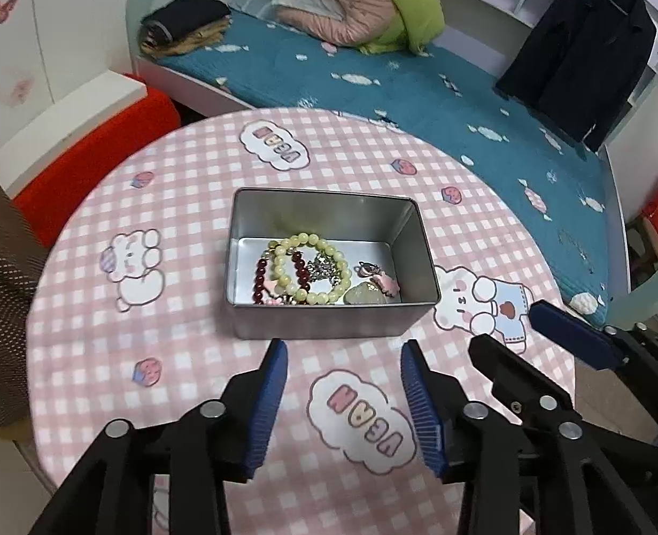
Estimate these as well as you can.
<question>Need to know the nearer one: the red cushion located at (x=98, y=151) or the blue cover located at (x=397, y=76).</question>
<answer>red cushion</answer>
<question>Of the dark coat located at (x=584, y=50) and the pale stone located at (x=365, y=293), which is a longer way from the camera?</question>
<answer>dark coat</answer>
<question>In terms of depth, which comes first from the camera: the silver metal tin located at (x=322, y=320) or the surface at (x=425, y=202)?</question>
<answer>silver metal tin located at (x=322, y=320)</answer>
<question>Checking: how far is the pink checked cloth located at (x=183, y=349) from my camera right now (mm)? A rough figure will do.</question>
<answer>233</answer>
